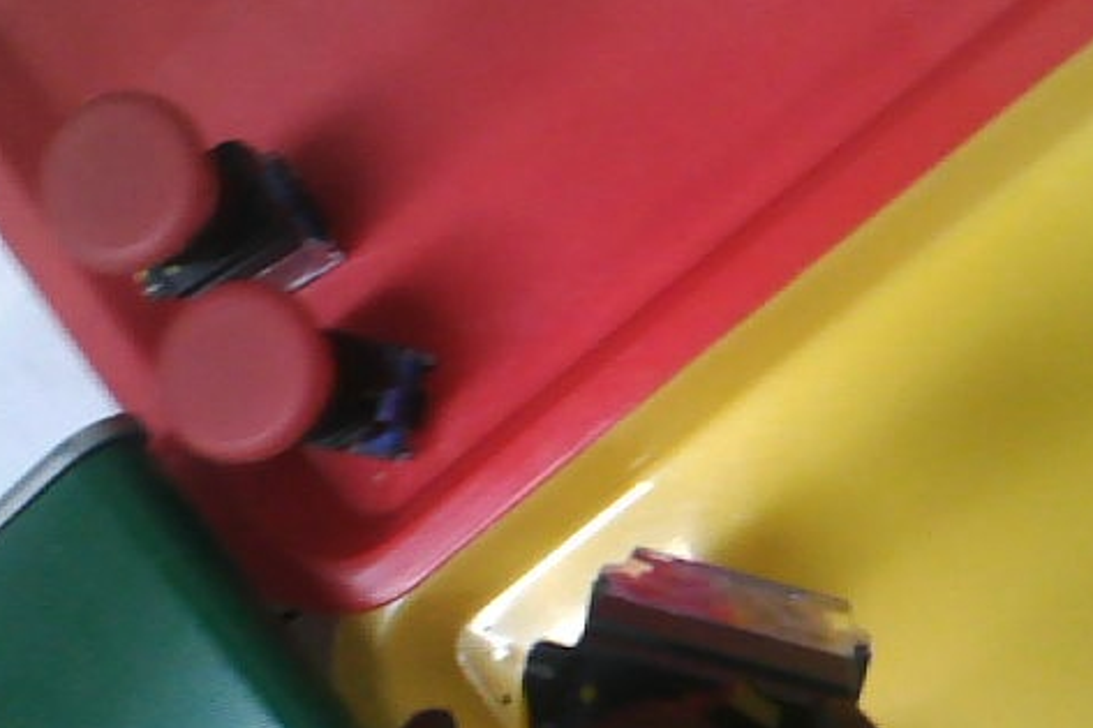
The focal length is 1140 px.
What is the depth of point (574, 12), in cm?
30.8
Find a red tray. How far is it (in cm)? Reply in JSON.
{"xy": [571, 165], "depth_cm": 30.8}
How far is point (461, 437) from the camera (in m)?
0.309
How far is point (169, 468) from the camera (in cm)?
27.6
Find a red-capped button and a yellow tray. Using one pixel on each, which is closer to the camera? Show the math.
Red-capped button: at (248, 373), depth ~ 24.1 cm
Yellow tray: at (1054, 421), depth ~ 29.5 cm
Depths: 24.1 < 29.5
Closer: red-capped button
